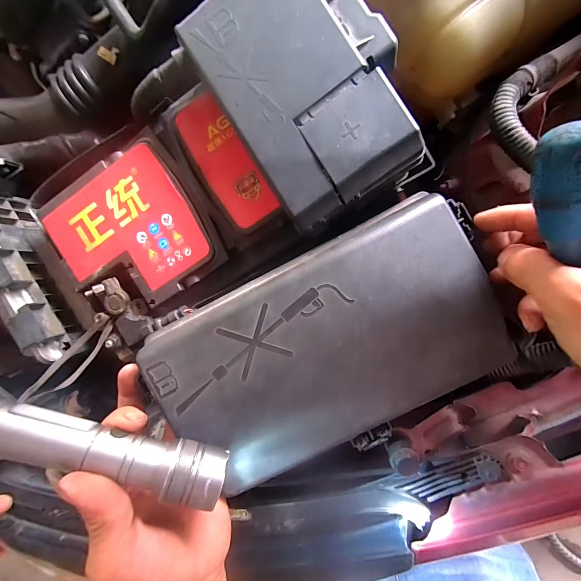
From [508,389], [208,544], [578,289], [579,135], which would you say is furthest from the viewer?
[508,389]

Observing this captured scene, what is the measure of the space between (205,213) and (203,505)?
0.718 ft

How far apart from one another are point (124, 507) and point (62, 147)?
37.6 cm

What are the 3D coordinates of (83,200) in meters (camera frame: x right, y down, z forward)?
(-0.197, -0.085, 0.276)

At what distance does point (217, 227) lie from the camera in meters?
0.260

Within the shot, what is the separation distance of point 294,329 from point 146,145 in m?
0.216

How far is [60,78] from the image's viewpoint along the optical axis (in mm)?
314

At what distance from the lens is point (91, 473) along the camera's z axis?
16.7 centimetres

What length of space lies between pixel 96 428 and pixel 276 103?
0.249 meters

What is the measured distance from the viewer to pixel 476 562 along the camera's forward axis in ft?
1.365

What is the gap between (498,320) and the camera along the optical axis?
8.41 inches

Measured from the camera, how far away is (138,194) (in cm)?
26.7

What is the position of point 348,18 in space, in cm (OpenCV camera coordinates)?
(4.0, -18.6, 19.9)

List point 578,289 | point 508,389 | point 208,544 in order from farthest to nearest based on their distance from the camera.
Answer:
point 508,389 > point 208,544 > point 578,289

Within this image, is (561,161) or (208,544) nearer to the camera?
(561,161)

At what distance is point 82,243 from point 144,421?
189mm

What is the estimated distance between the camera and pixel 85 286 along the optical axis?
28.1cm

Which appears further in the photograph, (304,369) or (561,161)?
(304,369)

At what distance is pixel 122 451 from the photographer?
0.178 meters

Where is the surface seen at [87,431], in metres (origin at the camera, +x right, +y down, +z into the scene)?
(-0.125, 0.087, 0.178)

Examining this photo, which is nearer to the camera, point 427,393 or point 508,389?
point 427,393

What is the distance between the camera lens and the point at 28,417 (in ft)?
0.574

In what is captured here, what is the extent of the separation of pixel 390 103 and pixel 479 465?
279 mm
